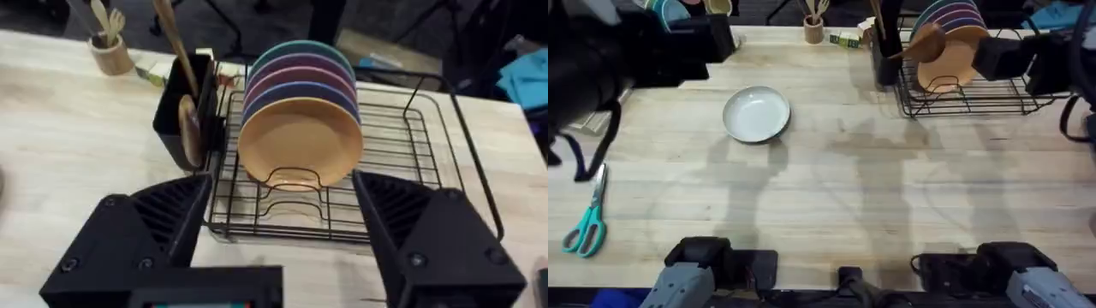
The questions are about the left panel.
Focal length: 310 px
* **the rack near (428, 163) depth (from camera) (cm):** 56.9
* **the black caddy near (170, 109) compared to the surface at (515, 194), nearer:** black caddy near (170, 109)
* **sensor-to-tan bowl near (299, 143) distance (cm):** 45.6
* **the surface at (25, 39) depth from viewpoint (cm):** 63.8
* **the surface at (233, 173) range from camera (cm):** 51.1
* **the surface at (405, 102) vs the surface at (346, 25) closest:** surface at (405, 102)
